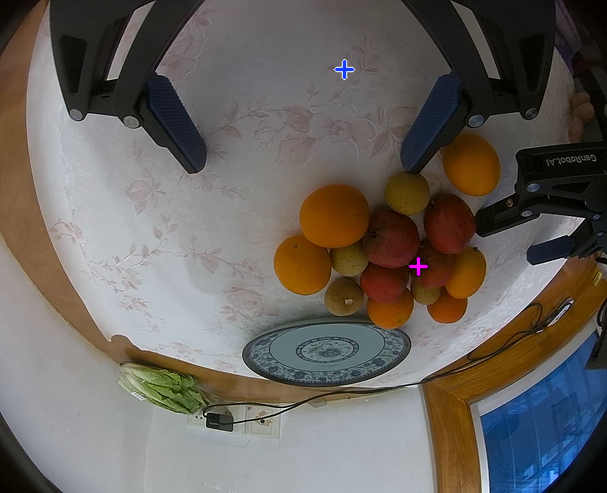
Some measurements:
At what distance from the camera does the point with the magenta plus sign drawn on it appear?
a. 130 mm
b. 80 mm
a.
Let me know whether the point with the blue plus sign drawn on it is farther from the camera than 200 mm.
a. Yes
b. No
b.
